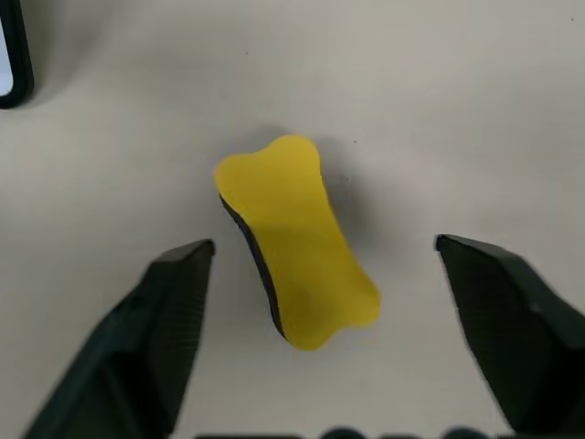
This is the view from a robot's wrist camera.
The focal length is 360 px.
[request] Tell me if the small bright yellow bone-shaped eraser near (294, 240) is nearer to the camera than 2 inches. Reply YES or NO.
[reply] NO
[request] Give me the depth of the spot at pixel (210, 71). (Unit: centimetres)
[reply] Approx. 14.8 centimetres
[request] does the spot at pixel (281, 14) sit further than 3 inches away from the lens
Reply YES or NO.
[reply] YES
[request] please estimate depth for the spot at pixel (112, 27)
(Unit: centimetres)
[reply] Approx. 14.3 centimetres
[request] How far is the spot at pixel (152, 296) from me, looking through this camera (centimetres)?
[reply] Approx. 6.9 centimetres
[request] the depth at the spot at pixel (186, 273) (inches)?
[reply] Approx. 3.2 inches
